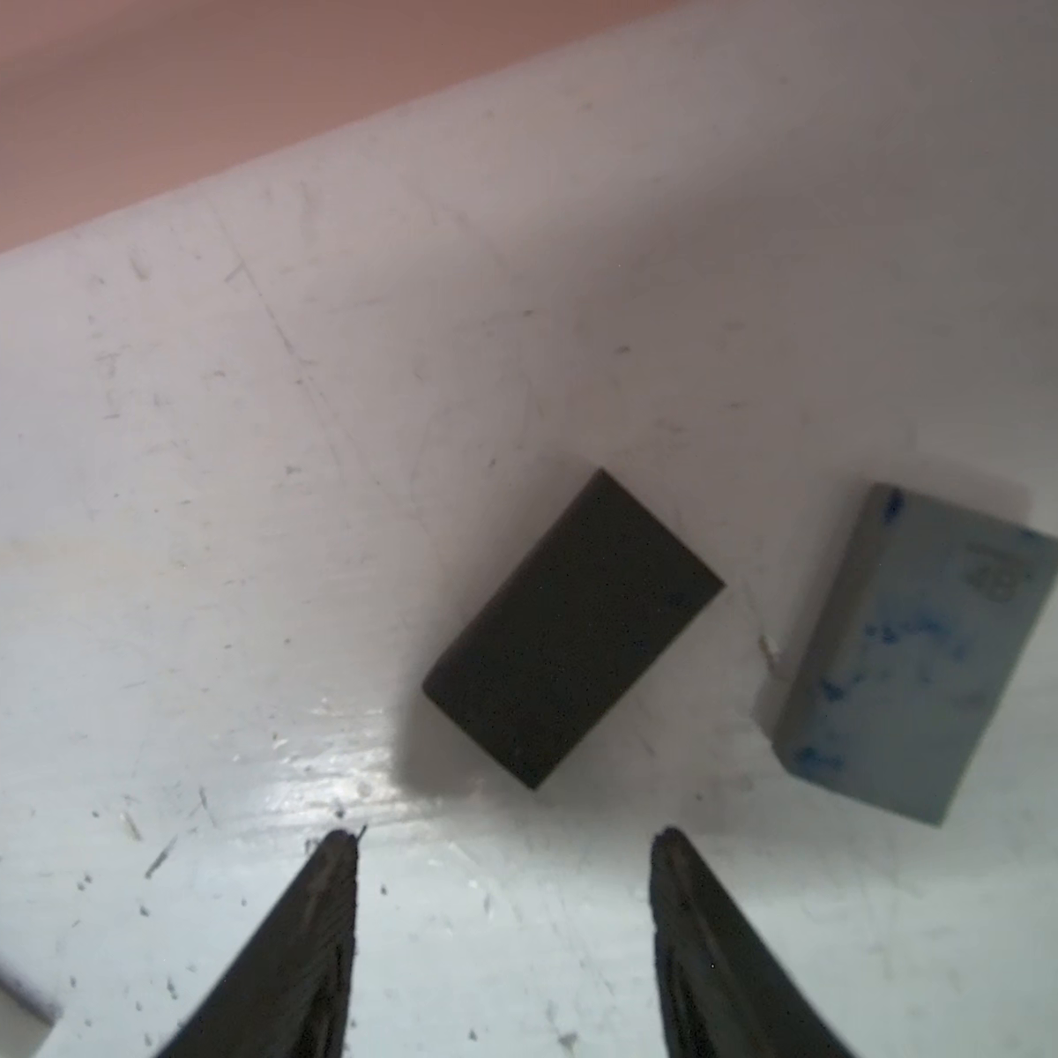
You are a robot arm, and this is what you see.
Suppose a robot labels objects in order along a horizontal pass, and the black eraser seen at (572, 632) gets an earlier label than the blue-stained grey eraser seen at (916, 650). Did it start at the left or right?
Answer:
left
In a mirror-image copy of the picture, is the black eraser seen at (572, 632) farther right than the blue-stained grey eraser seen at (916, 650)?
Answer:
yes
